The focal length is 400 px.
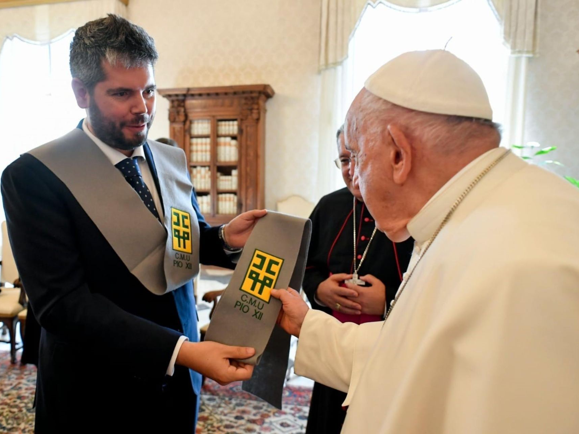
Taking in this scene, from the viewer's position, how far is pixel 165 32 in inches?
211

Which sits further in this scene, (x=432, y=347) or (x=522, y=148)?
(x=522, y=148)

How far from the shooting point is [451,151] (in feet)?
2.65

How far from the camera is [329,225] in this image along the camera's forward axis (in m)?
1.87

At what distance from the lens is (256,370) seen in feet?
4.48

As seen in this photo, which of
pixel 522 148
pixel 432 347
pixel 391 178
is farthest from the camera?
pixel 522 148

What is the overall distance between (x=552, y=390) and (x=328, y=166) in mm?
4316

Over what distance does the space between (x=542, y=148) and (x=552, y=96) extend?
22.1 inches

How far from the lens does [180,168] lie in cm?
141

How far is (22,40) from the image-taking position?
5719mm

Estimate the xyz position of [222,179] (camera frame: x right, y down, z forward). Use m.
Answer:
(-0.83, -0.46, 4.93)

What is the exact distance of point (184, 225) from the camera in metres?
1.27

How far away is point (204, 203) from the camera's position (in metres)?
4.98

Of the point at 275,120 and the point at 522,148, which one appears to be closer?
the point at 522,148

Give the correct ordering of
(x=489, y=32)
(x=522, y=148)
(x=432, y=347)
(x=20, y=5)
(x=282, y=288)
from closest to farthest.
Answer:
(x=432, y=347) < (x=282, y=288) < (x=522, y=148) < (x=489, y=32) < (x=20, y=5)

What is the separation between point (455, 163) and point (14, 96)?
692 cm

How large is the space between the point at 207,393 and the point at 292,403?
26.2 inches

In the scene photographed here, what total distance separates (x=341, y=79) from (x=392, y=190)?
4.14 m

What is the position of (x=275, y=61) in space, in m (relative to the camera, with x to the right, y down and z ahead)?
(-0.17, -1.94, 5.03)

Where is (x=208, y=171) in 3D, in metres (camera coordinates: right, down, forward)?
(-1.00, -0.56, 4.97)

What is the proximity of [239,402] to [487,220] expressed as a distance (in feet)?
9.10

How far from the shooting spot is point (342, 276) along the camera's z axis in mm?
1626
